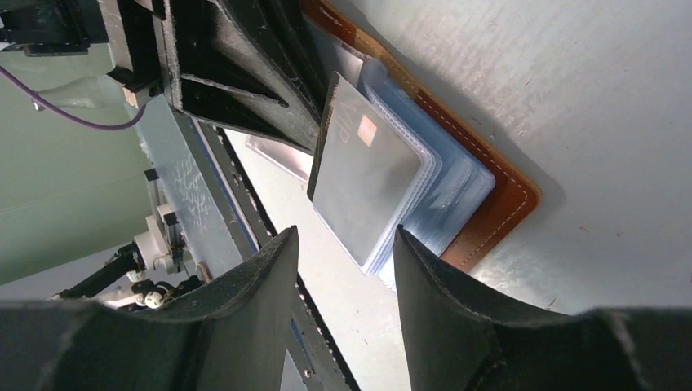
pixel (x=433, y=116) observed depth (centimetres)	13.1
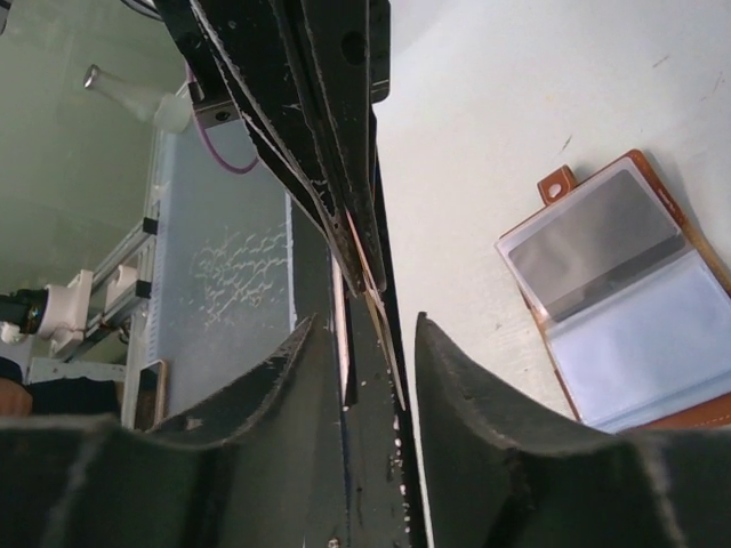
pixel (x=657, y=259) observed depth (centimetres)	26.5
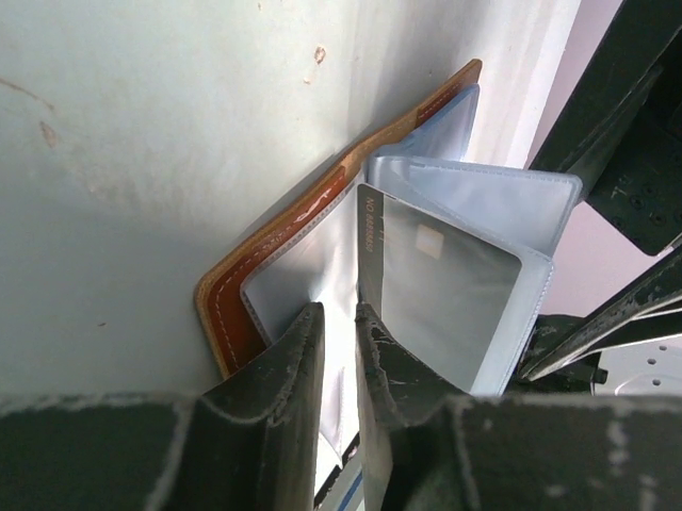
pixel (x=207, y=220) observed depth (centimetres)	9.4
